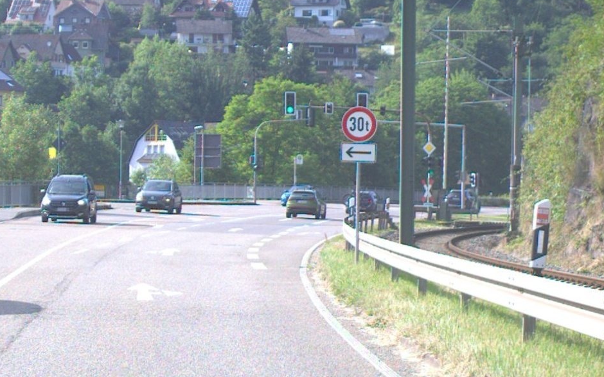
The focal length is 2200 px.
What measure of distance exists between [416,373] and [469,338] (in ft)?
1.80

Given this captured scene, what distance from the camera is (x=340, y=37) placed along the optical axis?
121ft

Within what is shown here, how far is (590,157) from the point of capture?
2447 inches

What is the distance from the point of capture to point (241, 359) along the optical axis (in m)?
19.4

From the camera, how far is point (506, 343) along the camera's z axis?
17546 mm

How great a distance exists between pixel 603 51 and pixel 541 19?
1496 centimetres

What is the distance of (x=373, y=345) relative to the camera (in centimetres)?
2119

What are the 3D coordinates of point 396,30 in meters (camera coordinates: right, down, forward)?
(1.57, -2.61, 36.76)

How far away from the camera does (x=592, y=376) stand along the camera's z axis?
46.6 ft

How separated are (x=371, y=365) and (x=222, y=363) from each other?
1.29 metres

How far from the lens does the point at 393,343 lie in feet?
70.2

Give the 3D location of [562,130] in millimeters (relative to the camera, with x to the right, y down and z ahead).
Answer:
(8441, -1889, 71739)

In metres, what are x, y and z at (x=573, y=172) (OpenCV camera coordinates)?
(8.28, -0.48, 67.61)

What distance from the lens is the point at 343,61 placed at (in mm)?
36861

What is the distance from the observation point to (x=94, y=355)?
19839mm
